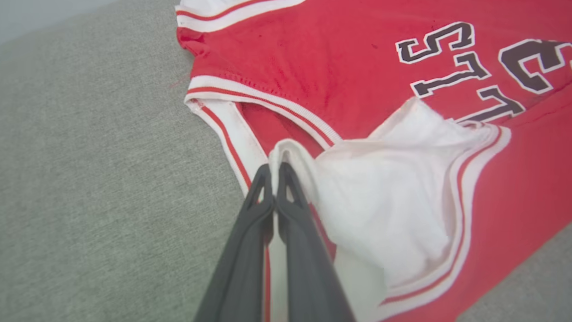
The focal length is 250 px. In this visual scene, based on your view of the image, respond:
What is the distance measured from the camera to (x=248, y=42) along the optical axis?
18.5 cm

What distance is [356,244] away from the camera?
0.114m

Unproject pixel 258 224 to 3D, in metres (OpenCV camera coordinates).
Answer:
(-0.008, 0.018, 0.072)

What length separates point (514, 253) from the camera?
131mm

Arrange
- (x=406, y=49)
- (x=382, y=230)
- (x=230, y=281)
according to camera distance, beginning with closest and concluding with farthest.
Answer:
(x=230, y=281) → (x=382, y=230) → (x=406, y=49)

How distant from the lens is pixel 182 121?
0.164 metres

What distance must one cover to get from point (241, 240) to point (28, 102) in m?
0.233

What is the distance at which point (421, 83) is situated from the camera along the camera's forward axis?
16.9 cm

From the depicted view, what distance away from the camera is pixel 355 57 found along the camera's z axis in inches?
7.11

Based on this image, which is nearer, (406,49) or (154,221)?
(154,221)

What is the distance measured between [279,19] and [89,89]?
0.158 m

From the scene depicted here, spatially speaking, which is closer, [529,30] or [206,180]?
[206,180]

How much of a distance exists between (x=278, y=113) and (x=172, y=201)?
8.4cm

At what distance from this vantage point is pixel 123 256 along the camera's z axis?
0.133 m

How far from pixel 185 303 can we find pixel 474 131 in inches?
7.36

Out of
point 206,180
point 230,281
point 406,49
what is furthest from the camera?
point 406,49

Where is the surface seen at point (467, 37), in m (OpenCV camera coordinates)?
(0.146, -0.099, 0.186)

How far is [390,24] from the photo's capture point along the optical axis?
0.194 m

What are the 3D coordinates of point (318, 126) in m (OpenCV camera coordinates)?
(0.021, -0.022, 0.154)

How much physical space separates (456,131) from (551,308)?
0.110 meters

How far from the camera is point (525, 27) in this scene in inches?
7.48

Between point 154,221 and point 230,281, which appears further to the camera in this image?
point 154,221

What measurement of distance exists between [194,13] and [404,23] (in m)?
0.169
